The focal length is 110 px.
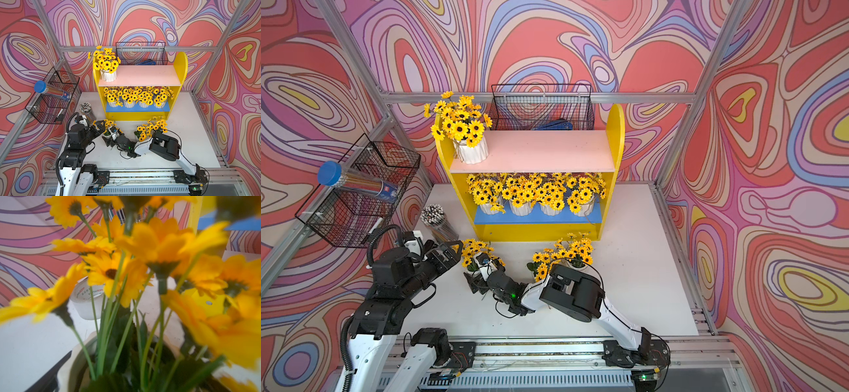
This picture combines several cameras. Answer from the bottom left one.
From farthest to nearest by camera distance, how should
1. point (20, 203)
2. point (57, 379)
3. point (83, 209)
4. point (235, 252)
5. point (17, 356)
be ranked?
point (235, 252)
point (20, 203)
point (17, 356)
point (83, 209)
point (57, 379)

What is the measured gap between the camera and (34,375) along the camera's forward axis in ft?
0.534

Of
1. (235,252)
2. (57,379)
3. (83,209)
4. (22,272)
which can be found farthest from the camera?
(235,252)

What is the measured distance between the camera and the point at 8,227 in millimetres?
266

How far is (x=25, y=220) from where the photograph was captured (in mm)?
280

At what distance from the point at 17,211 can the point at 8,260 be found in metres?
0.117

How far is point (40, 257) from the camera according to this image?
324 millimetres

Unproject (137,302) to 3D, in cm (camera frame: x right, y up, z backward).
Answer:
(0.4, -0.5, -7.5)

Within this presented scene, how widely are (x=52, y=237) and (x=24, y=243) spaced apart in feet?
0.234

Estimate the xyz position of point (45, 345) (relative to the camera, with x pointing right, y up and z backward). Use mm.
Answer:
(-159, -89, -200)

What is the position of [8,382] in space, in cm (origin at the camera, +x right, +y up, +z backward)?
(-18.3, -12.3, -15.9)

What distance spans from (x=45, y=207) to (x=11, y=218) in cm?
8.4

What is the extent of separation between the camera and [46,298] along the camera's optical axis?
2.29 inches

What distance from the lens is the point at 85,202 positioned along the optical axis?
0.302ft

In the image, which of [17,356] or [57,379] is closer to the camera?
[57,379]

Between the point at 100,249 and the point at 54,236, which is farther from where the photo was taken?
the point at 54,236

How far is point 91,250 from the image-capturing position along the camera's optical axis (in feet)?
0.240

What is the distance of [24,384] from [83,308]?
12.9cm

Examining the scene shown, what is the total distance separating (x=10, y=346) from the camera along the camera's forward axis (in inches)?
8.21

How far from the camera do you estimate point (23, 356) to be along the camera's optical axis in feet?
0.621

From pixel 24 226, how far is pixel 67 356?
377 mm

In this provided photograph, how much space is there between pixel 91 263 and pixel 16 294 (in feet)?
1.293

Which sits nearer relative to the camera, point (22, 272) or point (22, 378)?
point (22, 378)
